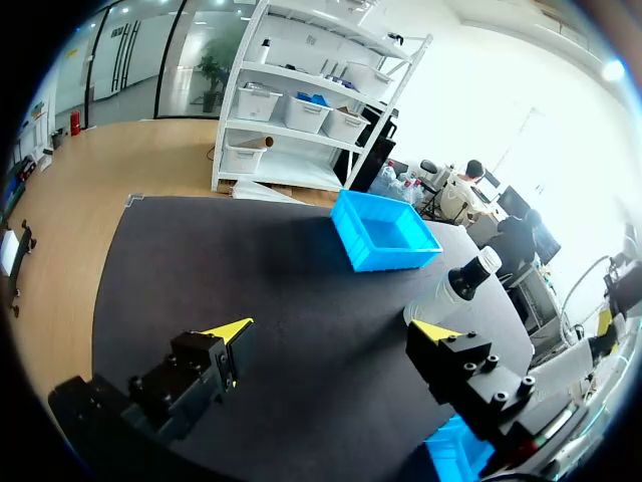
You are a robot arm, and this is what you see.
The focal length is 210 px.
Pixel 440,271 appears at a camera distance of 53.3 centimetres.
Pixel 454,235 appears at a camera distance of 76.7 centimetres.
Relative to the camera, pixel 412,415 sits at a depth of 23.7 centimetres.
As the crow flies, pixel 341,276 to pixel 440,271 is 32.8 centimetres.
From pixel 454,235 to pixel 299,283 it is 71.9 centimetres.
